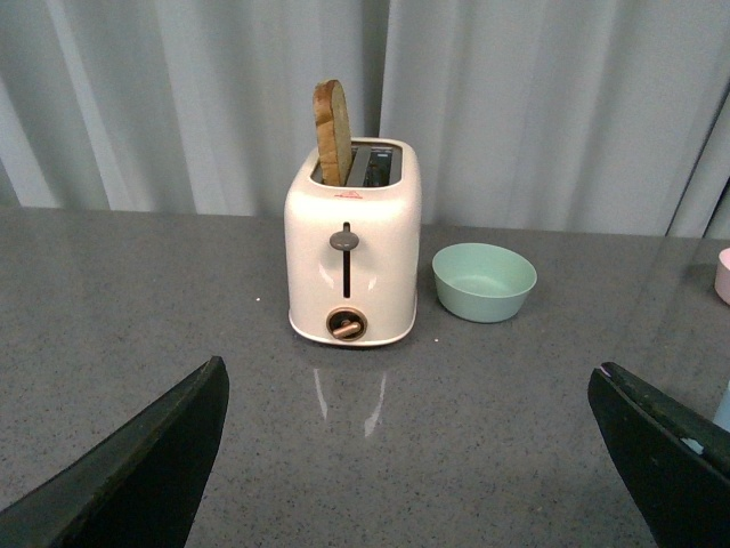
- The bread slice at pixel (333,130): less than 200 mm from camera?
- Nope
- How far is pixel (203,353) from where the picture was taken, in millimetres? A rough figure will do. Use a full sentence.
- The camera sees pixel (203,353) at a depth of 464 mm.
- Does pixel (43,120) lie beyond 400 mm of the camera?
- Yep
- What's the distance between pixel (59,250) and the bread slice at pixel (333,130), in millimetres? A rough figure will do. Use a full sentence.
- The bread slice at pixel (333,130) lies at a distance from pixel (59,250) of about 478 mm.
